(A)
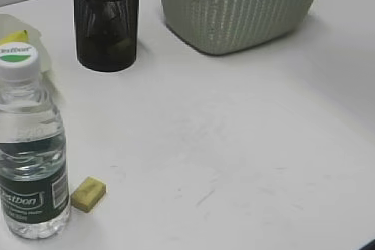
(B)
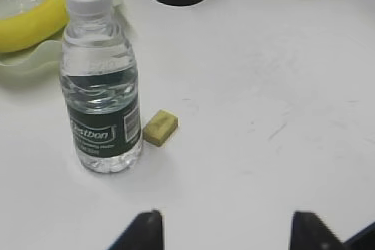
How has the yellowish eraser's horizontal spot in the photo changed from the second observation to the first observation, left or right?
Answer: left
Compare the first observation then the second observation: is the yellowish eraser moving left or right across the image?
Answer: right
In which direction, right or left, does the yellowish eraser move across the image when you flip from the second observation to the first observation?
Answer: left
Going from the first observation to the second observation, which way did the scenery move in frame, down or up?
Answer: up
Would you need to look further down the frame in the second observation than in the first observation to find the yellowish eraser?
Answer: no
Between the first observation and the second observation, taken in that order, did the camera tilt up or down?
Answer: down
